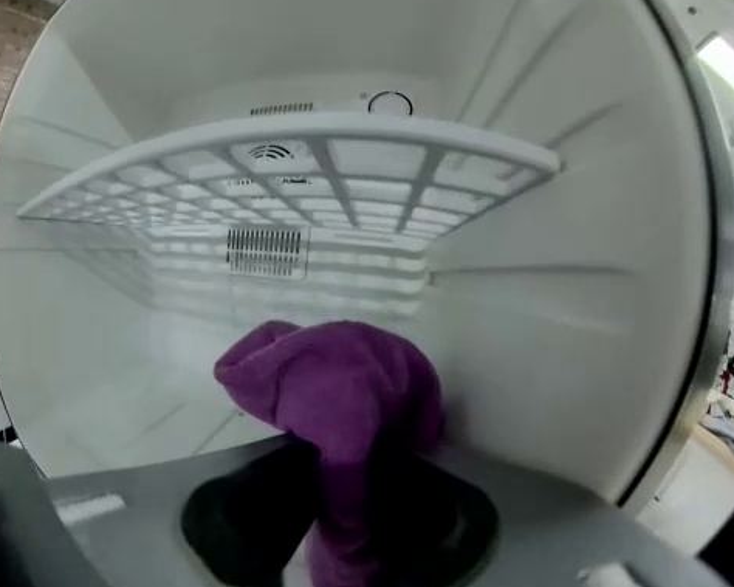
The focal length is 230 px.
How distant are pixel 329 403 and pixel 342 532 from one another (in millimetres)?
67

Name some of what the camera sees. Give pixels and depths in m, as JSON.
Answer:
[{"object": "purple cloth", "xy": [338, 387], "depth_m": 0.079}]

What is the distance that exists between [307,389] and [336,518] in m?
0.062

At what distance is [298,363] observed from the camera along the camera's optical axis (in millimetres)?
85

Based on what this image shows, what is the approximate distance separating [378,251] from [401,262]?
0.078 feet

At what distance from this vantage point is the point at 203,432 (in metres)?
0.158

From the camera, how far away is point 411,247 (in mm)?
216

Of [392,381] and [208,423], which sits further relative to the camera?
[208,423]

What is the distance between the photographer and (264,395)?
0.280 ft

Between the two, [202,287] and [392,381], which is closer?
[392,381]

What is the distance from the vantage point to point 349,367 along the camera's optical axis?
3.26 inches

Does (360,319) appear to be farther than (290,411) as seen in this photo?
Yes

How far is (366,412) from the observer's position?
0.078m

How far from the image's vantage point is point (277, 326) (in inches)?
4.12

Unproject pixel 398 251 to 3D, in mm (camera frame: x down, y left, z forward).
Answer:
(-39, -30, 217)

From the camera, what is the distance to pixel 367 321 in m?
0.223

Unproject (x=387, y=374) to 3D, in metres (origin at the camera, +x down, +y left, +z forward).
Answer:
(0.031, -0.008, 0.087)

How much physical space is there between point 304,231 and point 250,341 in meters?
0.153
